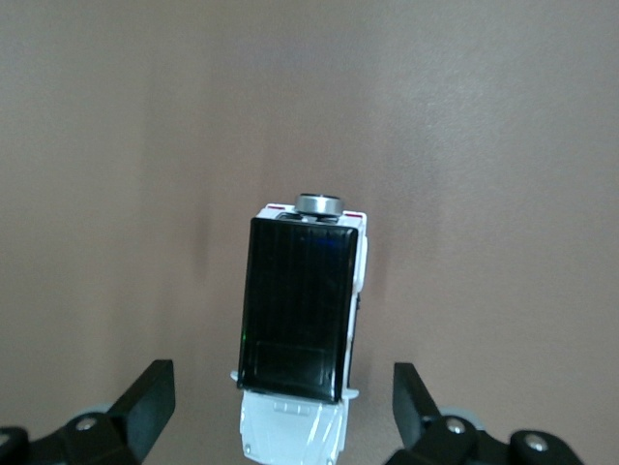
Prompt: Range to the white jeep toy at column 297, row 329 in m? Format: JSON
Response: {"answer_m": 0.135}

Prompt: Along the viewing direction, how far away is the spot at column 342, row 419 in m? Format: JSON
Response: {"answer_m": 0.151}

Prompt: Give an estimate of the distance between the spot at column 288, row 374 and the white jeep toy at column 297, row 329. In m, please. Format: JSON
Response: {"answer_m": 0.017}

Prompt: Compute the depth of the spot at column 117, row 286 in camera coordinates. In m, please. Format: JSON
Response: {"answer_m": 0.207}

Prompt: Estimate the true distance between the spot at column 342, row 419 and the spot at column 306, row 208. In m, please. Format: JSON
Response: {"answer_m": 0.086}

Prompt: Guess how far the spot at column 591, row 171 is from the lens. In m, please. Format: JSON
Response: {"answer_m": 0.181}

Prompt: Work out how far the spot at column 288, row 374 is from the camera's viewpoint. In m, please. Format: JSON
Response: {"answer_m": 0.136}

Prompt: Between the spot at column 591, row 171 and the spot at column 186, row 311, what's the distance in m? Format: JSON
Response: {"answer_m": 0.219}

